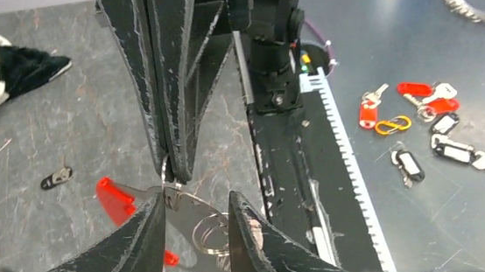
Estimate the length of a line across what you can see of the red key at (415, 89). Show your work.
Physical span ≈ 5.0 cm
Edges: (397, 87), (432, 91)
Span in the image = sqrt((432 - 397)^2 + (91 - 87)^2) = 35 px
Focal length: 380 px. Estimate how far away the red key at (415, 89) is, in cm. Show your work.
Distance = focal length * physical span / span in the image = 380 * 5.0 / 35 = 54.3 cm
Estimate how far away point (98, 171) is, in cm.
53.8
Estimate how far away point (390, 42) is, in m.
0.623
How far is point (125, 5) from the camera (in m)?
0.132
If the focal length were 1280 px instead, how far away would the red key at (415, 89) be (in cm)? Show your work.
Distance = focal length * physical span / span in the image = 1280 * 5.0 / 35 = 182.9 cm
